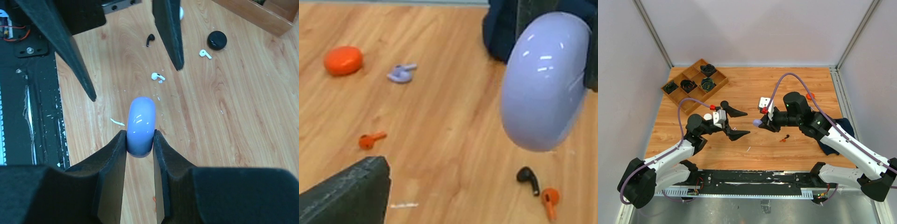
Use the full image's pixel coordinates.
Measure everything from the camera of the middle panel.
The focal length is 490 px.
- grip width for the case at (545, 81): 3 cm
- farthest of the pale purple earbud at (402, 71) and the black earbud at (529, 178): the pale purple earbud
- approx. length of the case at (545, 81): 5 cm
